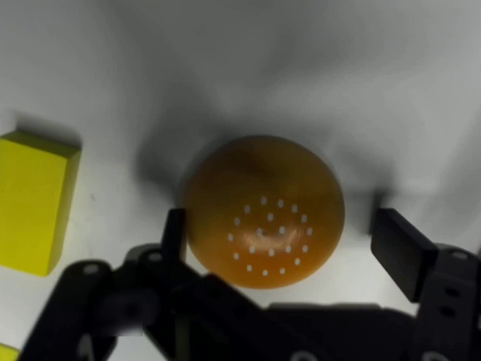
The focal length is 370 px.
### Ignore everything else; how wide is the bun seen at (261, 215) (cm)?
6.4 centimetres

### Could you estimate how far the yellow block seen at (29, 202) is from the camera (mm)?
148 millimetres

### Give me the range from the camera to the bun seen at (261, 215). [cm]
14.0 centimetres

